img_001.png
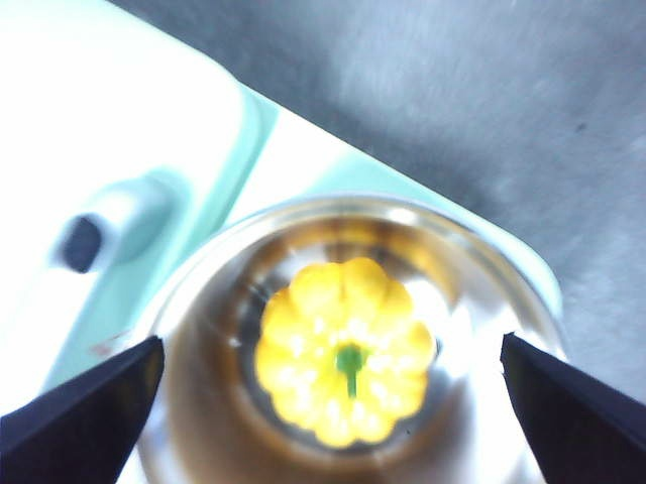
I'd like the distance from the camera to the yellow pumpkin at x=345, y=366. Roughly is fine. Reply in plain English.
Maybe 19 centimeters.
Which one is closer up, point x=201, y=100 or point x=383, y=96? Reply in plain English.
Point x=201, y=100 is closer.
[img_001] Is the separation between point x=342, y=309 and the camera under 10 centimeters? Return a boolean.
False
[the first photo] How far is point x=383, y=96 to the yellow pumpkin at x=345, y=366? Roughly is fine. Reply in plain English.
About 17 centimeters apart.
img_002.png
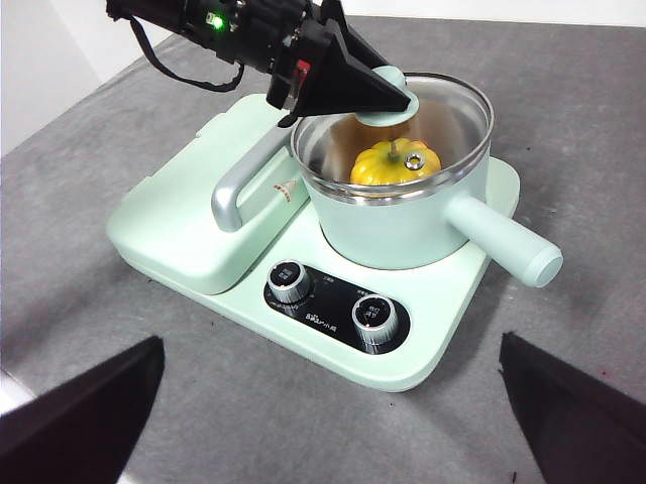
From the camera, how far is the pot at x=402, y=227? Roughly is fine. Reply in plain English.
Estimated at 34 centimeters.
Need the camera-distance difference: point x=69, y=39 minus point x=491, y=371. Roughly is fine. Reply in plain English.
by 103 centimeters
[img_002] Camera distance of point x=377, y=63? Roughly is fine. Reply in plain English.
Estimated at 35 centimeters.
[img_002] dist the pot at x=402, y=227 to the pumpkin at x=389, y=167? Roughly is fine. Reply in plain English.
Somewhere around 6 centimeters.
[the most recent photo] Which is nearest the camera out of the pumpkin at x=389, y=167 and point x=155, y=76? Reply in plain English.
The pumpkin at x=389, y=167 sits closer.
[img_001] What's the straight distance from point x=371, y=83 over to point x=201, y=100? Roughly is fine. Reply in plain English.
13 centimeters
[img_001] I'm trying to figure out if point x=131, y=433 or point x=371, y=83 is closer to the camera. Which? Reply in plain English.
It looks like point x=131, y=433 is nearer.
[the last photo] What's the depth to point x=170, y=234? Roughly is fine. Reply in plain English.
It's 42 centimeters away.
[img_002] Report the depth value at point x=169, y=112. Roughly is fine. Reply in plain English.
The camera is 76 centimeters from point x=169, y=112.
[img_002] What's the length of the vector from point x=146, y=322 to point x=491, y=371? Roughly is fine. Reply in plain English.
That's roughly 34 centimeters.
